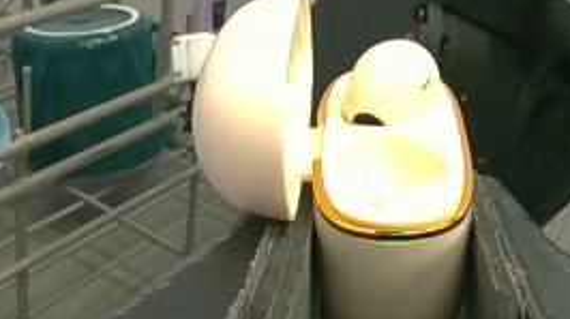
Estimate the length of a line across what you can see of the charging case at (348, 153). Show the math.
Actual size ≈ 4.9 cm
Endpoints: (234, 15), (462, 291)
Size in the image = √((462 − 234)² + (291 − 15)²) = 358 px
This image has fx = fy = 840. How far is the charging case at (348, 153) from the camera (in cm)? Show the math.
Distance from the camera = focal length × actual size ÷ size in the image = 840 × 4.9 ÷ 358 = 11.5 cm
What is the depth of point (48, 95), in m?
0.49
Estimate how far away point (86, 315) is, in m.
0.46
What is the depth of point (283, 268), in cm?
9.9
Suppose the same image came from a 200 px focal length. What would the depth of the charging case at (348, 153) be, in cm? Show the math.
Distance from the camera = focal length × actual size ÷ size in the image = 200 × 4.9 ÷ 358 = 2.7 cm
